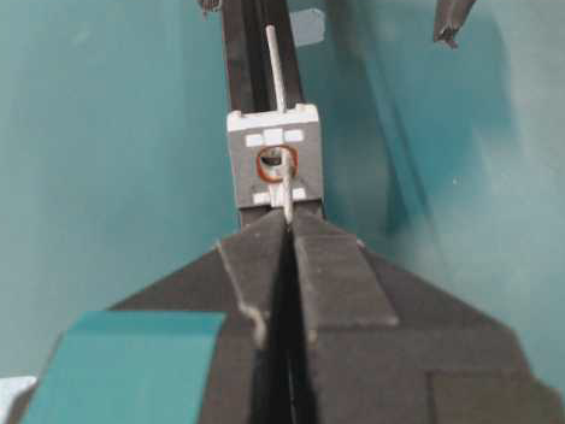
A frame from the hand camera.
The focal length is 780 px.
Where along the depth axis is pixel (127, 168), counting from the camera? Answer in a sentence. It's about 0.223 m away.
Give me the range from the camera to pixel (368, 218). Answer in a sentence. I'd say 0.215 m.
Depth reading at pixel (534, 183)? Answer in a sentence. I'd estimate 0.221 m.
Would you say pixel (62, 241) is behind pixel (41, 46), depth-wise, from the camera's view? No.
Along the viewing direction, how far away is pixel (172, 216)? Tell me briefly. 0.214 m or so.
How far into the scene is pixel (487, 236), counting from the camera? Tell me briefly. Around 0.211 m.
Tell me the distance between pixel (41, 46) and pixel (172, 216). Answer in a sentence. My estimate is 0.080 m.
